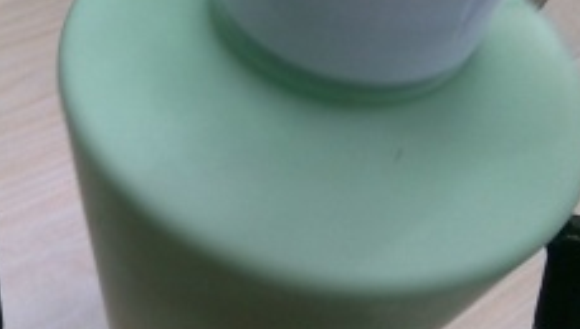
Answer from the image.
> Is the upright pale-green plastic pump bottle @ 315,211 at less than 0.04 m from the camera? (Y/N)
N
> Find which of the spot at pixel 573,21 and the spot at pixel 77,218 lies farther from the camera.
The spot at pixel 573,21 is deeper.
> 0.4 m: is the spot at pixel 56,208 farther than that from the camera? (Y/N)
N
> How much distance lies between the spot at pixel 573,21 and the upright pale-green plastic pump bottle @ 315,211, point to point?
Straight line: 0.421 m.
> Please give distance of the spot at pixel 201,223 from the spot at pixel 56,208.
That's roughly 0.214 m.
> Estimate depth: the spot at pixel 333,244.
Around 0.069 m.
> Find the distance between the spot at pixel 434,163 and the spot at pixel 333,244.
Close to 0.020 m.
